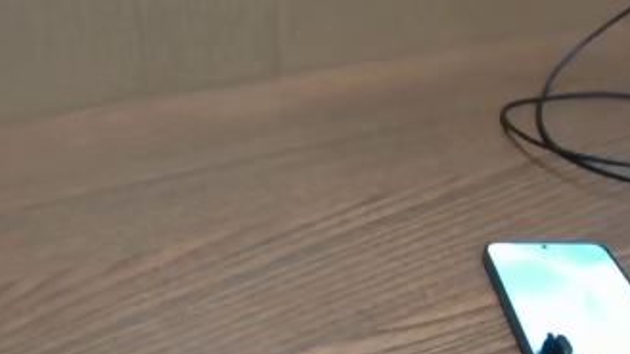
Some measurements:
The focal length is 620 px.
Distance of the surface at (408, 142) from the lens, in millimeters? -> 547
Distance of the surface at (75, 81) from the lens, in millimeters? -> 562
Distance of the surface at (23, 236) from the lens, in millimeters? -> 409
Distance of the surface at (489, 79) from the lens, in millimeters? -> 671
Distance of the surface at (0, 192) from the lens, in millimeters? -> 456
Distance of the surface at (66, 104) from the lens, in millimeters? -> 569
